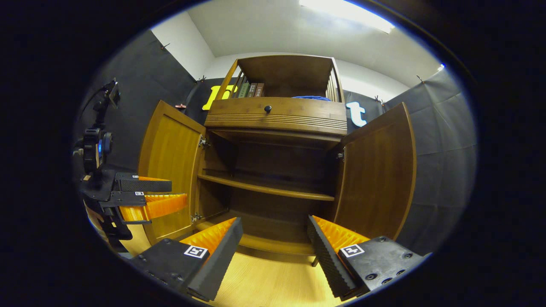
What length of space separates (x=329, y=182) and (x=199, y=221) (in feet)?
1.97

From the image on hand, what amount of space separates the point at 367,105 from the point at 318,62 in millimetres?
799

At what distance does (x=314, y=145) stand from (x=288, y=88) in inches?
24.04

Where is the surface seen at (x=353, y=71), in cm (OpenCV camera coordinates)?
(133.3, -161.8, 157.6)

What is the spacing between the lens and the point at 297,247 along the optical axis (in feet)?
1.50

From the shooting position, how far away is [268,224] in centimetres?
68.0

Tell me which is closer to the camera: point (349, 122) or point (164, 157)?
point (164, 157)

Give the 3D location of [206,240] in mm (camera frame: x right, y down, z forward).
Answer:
(-57, 80, 84)

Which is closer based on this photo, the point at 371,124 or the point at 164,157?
the point at 371,124

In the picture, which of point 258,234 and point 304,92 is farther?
point 304,92

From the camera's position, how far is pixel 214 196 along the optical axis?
2.012 ft

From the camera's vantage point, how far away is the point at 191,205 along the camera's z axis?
1.429 feet

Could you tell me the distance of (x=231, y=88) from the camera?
102.9 centimetres

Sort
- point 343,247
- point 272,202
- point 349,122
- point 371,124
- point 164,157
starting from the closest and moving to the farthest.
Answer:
point 343,247 → point 371,124 → point 164,157 → point 272,202 → point 349,122

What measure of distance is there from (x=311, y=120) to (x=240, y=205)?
27.02 inches

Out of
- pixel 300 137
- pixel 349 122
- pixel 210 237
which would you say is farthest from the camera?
pixel 349 122

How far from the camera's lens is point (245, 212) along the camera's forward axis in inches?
30.44

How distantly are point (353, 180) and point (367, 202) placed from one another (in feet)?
0.33

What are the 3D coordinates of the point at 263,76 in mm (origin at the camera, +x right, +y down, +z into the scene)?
(-71, -642, 804)

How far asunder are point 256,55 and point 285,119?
81.64 inches

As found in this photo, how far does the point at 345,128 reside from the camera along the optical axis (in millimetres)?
408

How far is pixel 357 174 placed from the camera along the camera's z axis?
0.30 metres

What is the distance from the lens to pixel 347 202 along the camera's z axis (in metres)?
0.32
